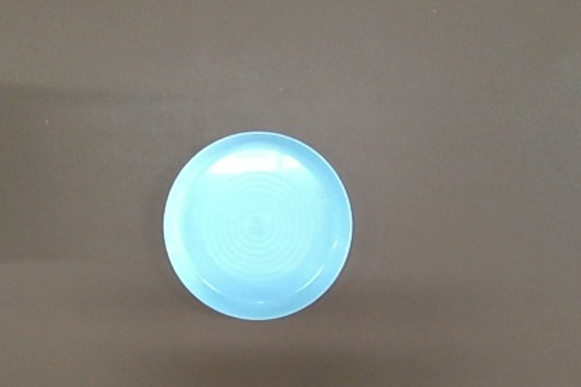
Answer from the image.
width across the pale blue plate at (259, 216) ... 18 cm
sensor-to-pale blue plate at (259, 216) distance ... 55 cm
